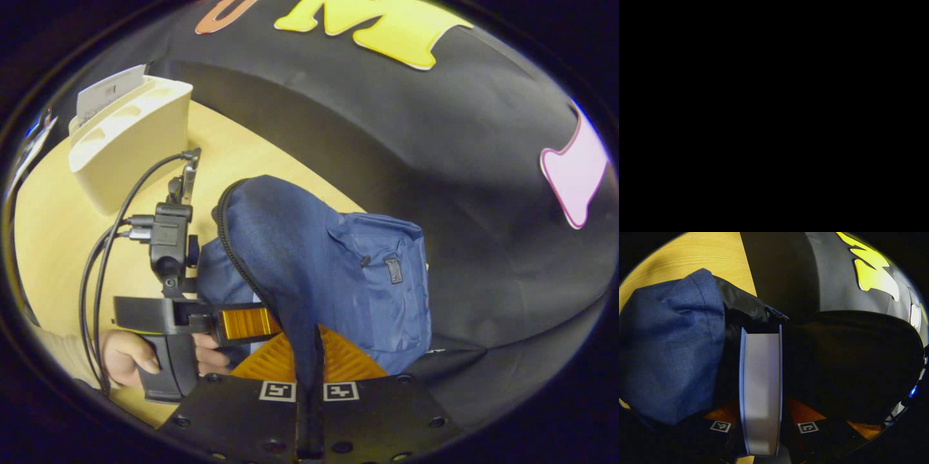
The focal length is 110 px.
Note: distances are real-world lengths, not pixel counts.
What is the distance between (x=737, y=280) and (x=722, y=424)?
0.24 meters

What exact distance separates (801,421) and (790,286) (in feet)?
0.96

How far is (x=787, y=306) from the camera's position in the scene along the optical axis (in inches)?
10.94

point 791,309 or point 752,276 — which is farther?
point 791,309

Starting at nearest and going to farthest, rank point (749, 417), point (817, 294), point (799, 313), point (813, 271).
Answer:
1. point (749, 417)
2. point (813, 271)
3. point (817, 294)
4. point (799, 313)

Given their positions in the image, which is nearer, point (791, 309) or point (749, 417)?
point (749, 417)

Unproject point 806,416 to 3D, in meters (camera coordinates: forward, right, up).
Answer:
(0.074, 0.029, -0.068)

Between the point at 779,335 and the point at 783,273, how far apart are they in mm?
221

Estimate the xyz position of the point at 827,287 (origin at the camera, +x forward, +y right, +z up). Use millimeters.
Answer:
(219, 141, 181)

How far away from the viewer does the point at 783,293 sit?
0.25 m

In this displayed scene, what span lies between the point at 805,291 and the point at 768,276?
102 millimetres

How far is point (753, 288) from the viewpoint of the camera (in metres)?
0.24

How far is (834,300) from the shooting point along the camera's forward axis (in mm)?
244

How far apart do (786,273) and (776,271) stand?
0.03 metres

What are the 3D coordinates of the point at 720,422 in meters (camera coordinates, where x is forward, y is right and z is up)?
(0.055, -0.039, -0.063)

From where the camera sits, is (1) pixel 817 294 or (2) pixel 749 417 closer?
(2) pixel 749 417

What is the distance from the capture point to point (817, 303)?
254 millimetres

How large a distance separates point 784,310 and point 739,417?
0.956 ft

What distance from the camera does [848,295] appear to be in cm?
23.0

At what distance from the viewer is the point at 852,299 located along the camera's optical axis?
236mm

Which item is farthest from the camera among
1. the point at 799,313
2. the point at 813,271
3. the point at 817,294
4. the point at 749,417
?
the point at 799,313

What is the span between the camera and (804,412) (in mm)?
84

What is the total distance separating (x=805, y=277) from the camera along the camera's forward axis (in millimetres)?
205
